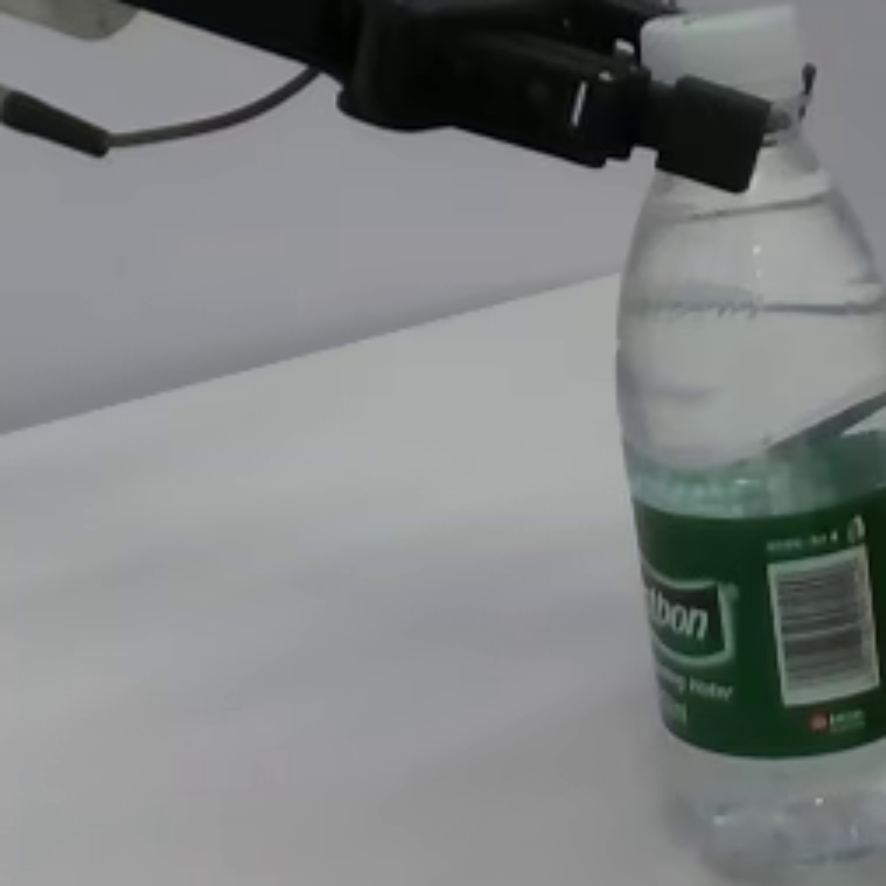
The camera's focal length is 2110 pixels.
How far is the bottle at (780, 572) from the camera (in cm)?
44.3
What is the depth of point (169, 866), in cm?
51.0
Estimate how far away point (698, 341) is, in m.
0.422
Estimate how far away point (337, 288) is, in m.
0.915
